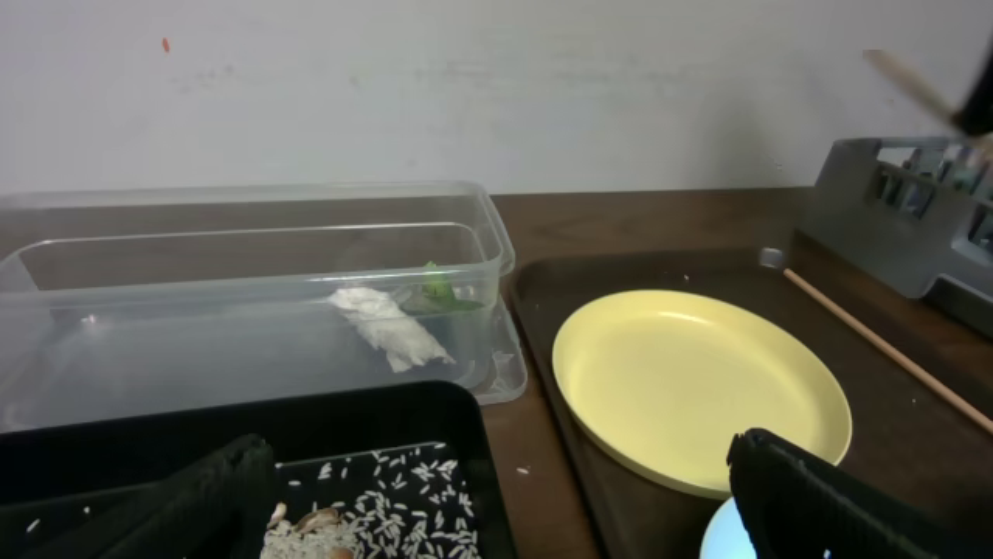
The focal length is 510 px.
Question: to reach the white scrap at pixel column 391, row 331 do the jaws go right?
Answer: Nope

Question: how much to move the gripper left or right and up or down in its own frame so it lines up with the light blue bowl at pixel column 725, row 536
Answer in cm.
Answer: 9.5 right, then 11.6 down

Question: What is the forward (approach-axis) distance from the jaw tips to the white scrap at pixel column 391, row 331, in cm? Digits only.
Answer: 17.9

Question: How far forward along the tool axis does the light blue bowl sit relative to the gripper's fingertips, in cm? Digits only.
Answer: 7.0

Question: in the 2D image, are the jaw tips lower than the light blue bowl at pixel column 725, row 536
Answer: Nope

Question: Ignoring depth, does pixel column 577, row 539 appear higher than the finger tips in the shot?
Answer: Nope

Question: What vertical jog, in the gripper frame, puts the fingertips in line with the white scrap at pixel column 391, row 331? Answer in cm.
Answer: 8.4 down

